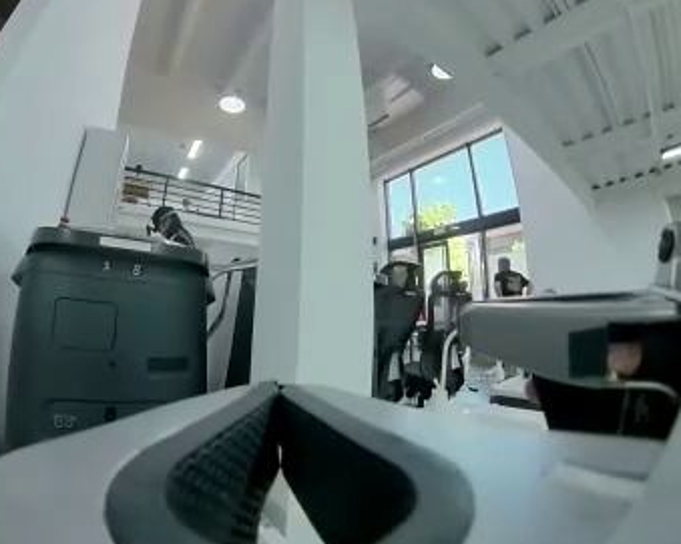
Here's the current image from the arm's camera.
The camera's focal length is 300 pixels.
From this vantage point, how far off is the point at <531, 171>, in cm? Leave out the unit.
470.6

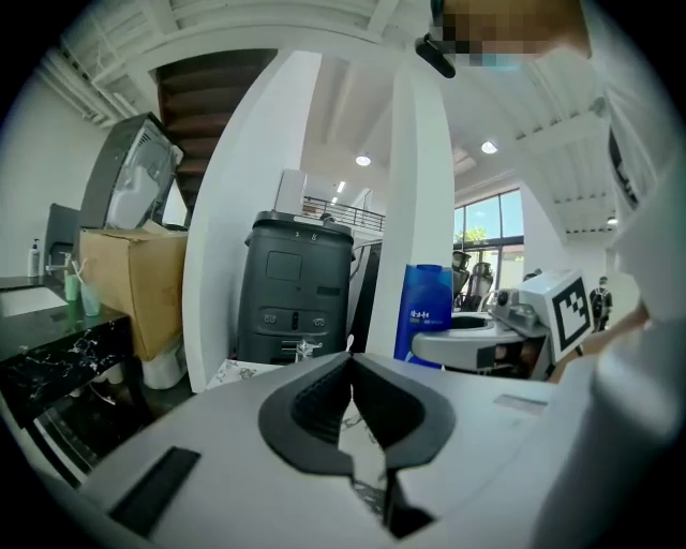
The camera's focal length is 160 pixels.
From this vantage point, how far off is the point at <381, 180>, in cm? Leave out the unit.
573.8

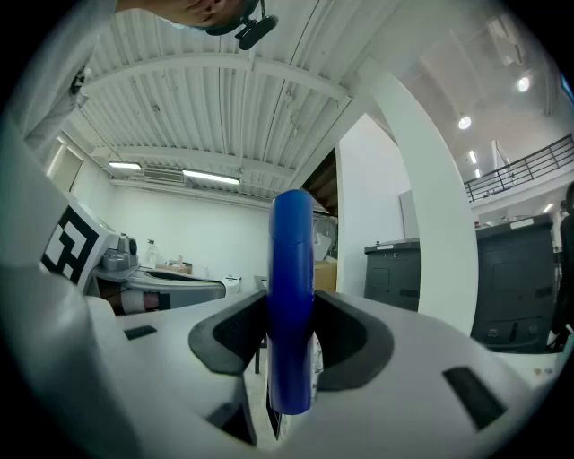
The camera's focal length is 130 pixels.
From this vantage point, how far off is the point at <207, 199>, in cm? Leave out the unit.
323.3

